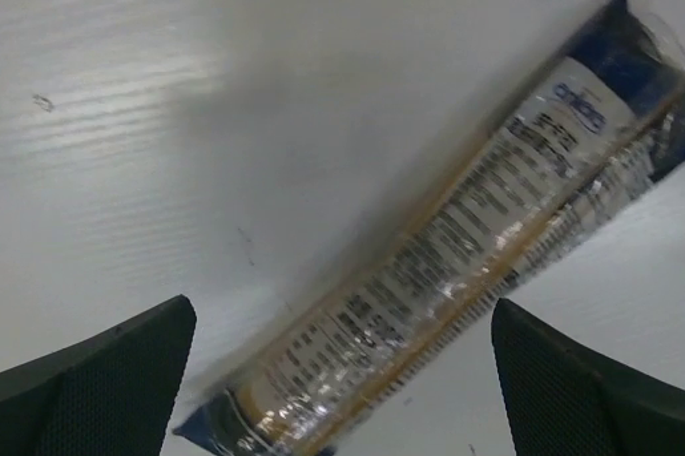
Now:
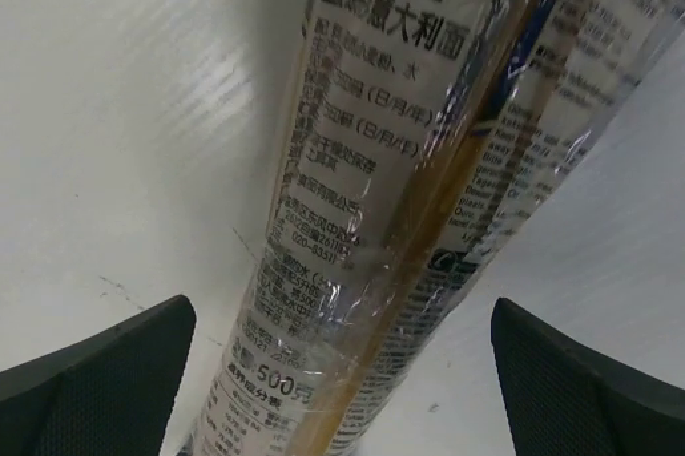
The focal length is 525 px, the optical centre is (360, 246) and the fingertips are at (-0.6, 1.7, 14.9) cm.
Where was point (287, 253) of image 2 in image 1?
[433, 246]
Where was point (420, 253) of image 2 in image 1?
[500, 270]
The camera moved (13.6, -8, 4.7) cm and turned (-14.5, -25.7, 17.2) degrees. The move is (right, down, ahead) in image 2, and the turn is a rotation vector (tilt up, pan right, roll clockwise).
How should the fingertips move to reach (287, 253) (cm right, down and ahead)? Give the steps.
Same point in image 1: (433, 246)
Lens distortion: small
Without the rotation = (433, 246) rotated by (14.5, 25.7, -17.2) degrees = (688, 28)
Disparity in x = 688 - 287 = 401 px
Pixels from centre = 688 - 360 = 328 px
Depth = (focal length · move right - pixels from centre · move ahead) / disparity = (525 · 13.6 - 328 · 4.7) / 401 = (7140 - 1541.6) / 401 = 5598.4 / 401 = 14.0 cm
Right of the camera = (x - centre x) · depth / focal length = (287 - 360) · 14.0 / 525 = -1.9 cm
Down from the camera = (y - centre y) · depth / focal length = (253 - 246) · 14.0 / 525 = 0.2 cm
Offset = (right, down, depth) - fingertips = (-1.9, 0.2, 14.0) - (-0.6, 1.7, 14.9) = (-1.3, -1.5, -0.9) cm
Is that point where the fingertips would close? maybe
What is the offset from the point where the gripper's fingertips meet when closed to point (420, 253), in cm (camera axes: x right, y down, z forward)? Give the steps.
Same point in image 1: (500, 270)
Lens distortion: small
Without the rotation = (500, 270) rotated by (14.5, 25.7, -17.2) degrees = (797, 23)
Disparity in x = 797 - 420 = 377 px
Pixels from centre = 797 - 360 = 437 px
Depth = (focal length · move right - pixels from centre · move ahead) / disparity = (525 · 13.6 - 437 · 4.7) / 377 = (7140 - 2053.9) / 377 = 5086.1 / 377 = 13.5 cm
Right of the camera = (x - centre x) · depth / focal length = (420 - 360) · 13.5 / 525 = 1.5 cm
Down from the camera = (y - centre y) · depth / focal length = (253 - 246) · 13.5 / 525 = 0.2 cm
Offset = (right, down, depth) - fingertips = (1.5, 0.2, 13.5) - (-0.6, 1.7, 14.9) = (2.1, -1.5, -1.4) cm
Is that point where the fingertips would close? no
